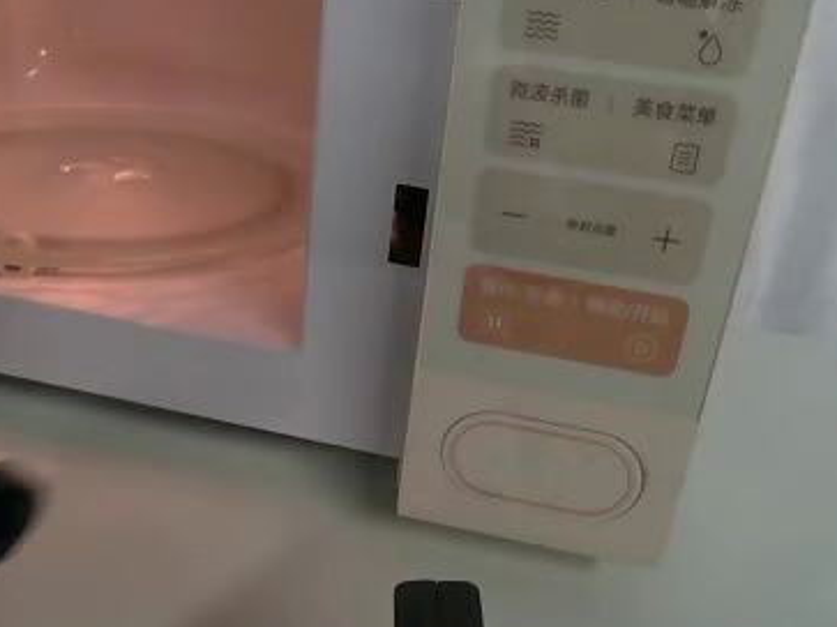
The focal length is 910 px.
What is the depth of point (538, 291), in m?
0.242
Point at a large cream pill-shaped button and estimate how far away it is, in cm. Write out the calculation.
Location: (559, 469)
Endpoints: (443, 445), (642, 485)
Span in pixels = sqrt((642 - 443)**2 + (485 - 445)**2) = 203 px
Physical span ~ 5.8 cm
Distance from the camera = focal length * physical span / span in pixels = 910 * 5.8 / 203 = 26.0 cm
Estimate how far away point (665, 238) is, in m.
0.229
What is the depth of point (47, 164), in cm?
43.9
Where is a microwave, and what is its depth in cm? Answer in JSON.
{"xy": [342, 118], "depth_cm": 23.9}
